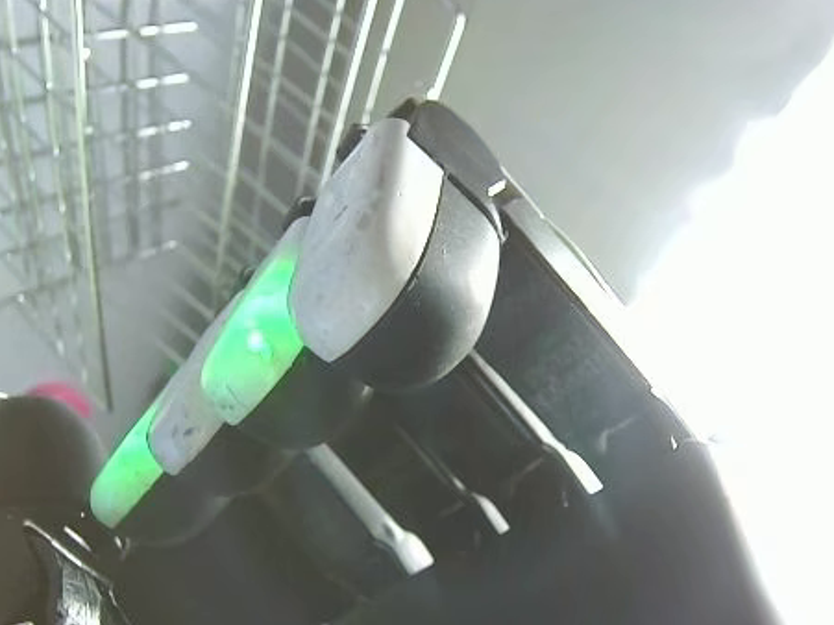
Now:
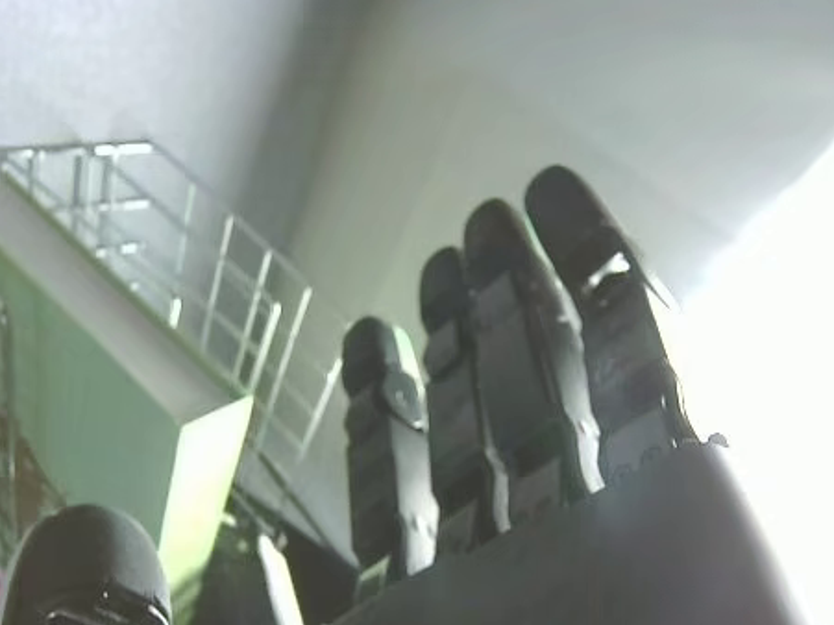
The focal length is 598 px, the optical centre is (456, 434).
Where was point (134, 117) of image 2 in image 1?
out of view
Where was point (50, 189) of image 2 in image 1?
out of view
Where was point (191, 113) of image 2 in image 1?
out of view
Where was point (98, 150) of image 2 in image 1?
out of view
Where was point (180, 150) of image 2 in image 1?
out of view
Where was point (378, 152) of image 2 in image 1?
out of view
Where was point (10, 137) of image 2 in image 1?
out of view
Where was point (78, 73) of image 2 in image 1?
out of view
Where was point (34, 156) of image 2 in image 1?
out of view
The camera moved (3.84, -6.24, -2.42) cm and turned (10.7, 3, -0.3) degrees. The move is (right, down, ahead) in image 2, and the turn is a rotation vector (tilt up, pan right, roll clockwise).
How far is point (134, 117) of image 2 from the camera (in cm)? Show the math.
In image 1: out of view, so can't triangulate
Depth by eye ≈ 28.8 cm
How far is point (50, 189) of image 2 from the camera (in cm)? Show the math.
In image 1: out of view, so can't triangulate
Depth by eye ≈ 27.8 cm
